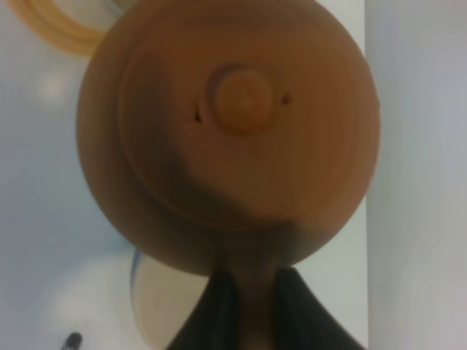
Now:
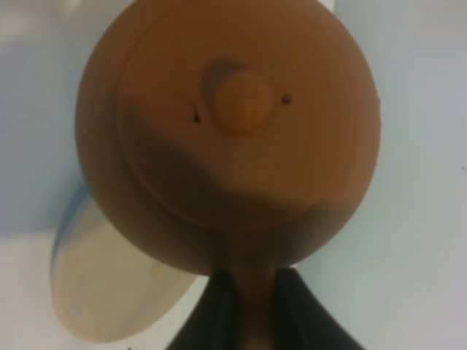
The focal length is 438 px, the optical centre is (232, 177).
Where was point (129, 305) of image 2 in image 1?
hidden
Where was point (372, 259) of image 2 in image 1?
[447, 262]
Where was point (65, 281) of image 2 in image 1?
[141, 302]
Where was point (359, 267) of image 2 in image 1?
[434, 271]
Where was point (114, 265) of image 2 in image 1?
[183, 285]
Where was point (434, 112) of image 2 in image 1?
out of view
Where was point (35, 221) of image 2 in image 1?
[110, 250]
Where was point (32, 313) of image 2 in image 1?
[117, 333]
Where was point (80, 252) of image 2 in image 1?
[151, 275]
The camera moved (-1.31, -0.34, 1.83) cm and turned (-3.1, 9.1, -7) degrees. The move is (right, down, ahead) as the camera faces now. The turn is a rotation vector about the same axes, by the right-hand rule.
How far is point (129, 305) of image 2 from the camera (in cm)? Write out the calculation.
Match in image 1: hidden, so can't triangulate
Estimated depth ~ 24.2 cm
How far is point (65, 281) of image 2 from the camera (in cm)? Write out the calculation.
Match in image 1: (141, 302)
Lens distortion: small
Corrected for the turn = (141, 302) rotated by (3.1, -9.1, 7) degrees = (53, 266)
Shift in y = 266 - 281 = -15 px
Pixels from centre = 266 - 177 = 89 px
Depth = (focal length * move down - pixels from centre * move ahead) / shift = (438 * (-0.34) - 89 * 1.83) / (-15) = (-148.92 - 162.87) / (-15) = -311.79 / (-15) = 20.8 cm
